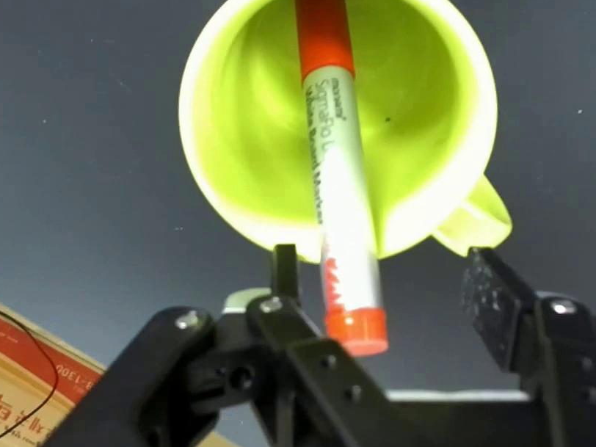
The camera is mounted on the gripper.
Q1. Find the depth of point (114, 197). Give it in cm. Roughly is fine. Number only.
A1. 27

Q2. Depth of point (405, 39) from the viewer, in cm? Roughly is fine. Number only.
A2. 22

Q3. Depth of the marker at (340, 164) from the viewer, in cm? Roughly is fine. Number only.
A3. 16

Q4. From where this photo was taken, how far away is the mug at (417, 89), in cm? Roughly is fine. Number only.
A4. 22

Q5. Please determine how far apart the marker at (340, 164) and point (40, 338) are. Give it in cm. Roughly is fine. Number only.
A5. 135

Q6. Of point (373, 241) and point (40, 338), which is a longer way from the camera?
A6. point (40, 338)

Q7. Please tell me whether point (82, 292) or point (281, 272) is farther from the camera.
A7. point (82, 292)

